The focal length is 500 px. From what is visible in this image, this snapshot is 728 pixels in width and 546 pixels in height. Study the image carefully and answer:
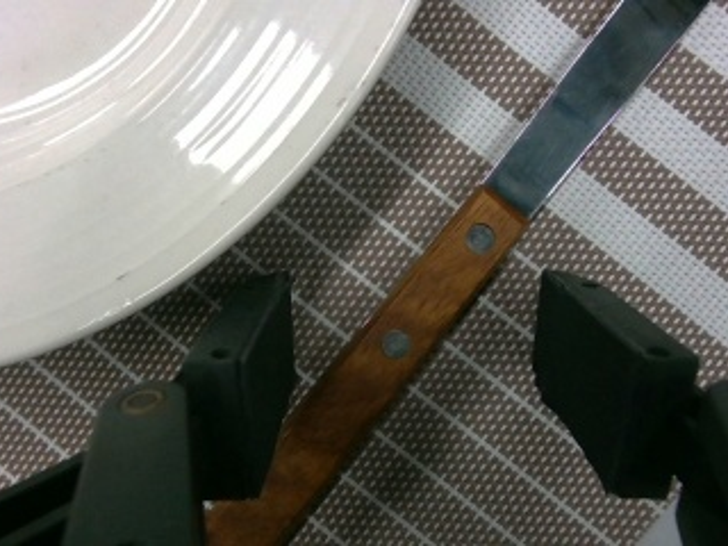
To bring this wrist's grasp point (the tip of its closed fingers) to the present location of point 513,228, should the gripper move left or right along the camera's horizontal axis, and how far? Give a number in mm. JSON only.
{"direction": "right", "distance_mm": 18}

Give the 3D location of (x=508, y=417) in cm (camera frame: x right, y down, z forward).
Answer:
(3.3, 3.3, 11.1)

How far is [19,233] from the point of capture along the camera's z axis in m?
0.090

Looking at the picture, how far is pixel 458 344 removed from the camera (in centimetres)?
11.2

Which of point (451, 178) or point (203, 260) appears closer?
point (203, 260)

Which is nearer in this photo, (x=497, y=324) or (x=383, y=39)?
(x=383, y=39)

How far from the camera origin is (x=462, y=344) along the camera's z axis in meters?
0.112

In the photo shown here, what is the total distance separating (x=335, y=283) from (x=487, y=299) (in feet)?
0.114

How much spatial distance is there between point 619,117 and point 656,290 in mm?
39

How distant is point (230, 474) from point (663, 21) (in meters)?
0.122

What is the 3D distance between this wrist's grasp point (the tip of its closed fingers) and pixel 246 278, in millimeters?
40

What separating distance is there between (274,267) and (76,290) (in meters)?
0.041

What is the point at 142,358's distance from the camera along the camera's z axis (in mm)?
116

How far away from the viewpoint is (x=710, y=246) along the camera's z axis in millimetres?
107

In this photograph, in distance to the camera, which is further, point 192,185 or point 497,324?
point 497,324

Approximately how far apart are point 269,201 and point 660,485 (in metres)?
0.071

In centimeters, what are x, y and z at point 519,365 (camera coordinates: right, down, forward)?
(3.5, 2.1, 11.1)

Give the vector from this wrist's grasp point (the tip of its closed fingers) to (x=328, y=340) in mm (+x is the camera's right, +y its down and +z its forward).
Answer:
(-20, 8, 0)

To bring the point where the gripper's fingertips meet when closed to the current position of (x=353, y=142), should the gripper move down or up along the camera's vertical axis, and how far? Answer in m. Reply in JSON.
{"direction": "up", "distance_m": 0.037}

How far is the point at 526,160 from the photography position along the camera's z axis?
0.104m

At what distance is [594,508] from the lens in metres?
0.111

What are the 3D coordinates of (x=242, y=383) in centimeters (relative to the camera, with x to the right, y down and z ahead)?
(-1.7, 1.5, 6.8)

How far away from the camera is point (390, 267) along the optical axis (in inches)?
4.41

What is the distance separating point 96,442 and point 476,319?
0.258ft

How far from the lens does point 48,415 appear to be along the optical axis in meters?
0.118
